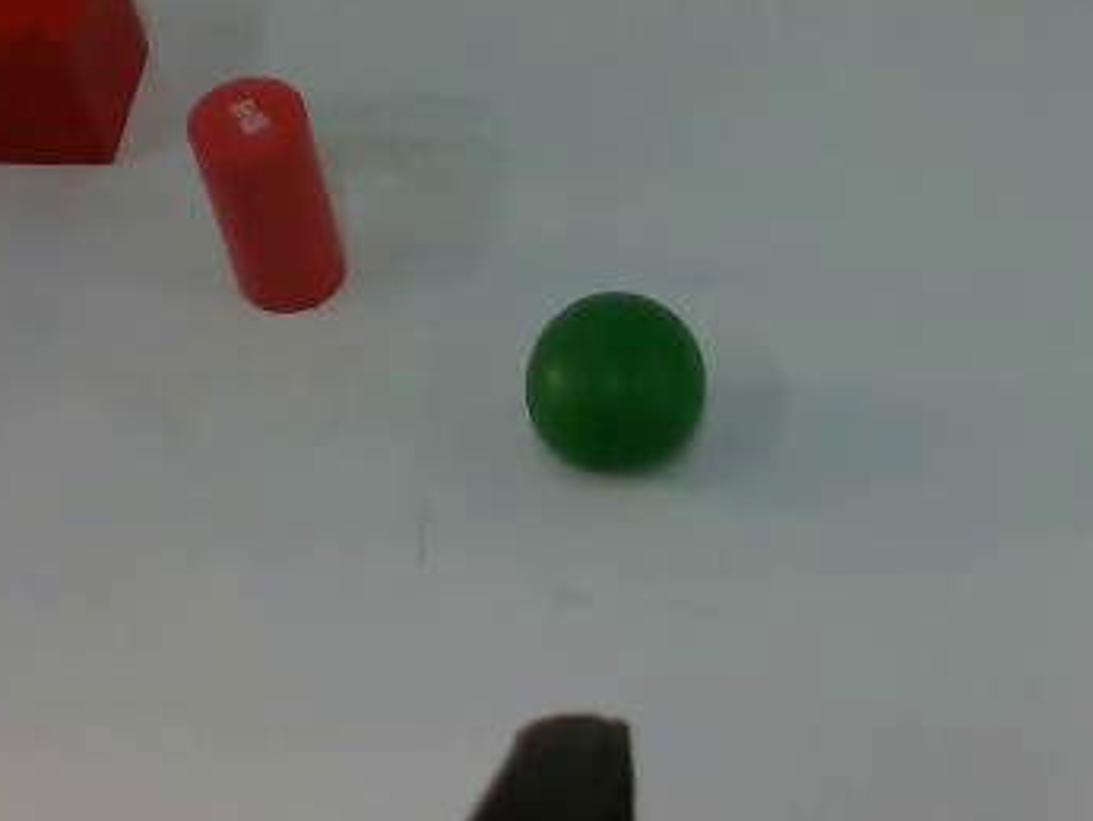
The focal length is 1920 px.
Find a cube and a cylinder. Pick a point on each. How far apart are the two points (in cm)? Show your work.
Cube: pixel (11, 36), depth ≈ 51.0 cm
Cylinder: pixel (267, 188), depth ≈ 47.5 cm
Difference in the image plane ≈ 8.6 cm
Depth difference = 51.0 - 47.5 = 3.5 cm
Distance = √(difference in the image plane² + depth difference²) = √(8.6² + 3.5²) = 9.3 cm
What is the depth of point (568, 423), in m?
0.459
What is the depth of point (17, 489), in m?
0.476
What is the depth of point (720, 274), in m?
0.519
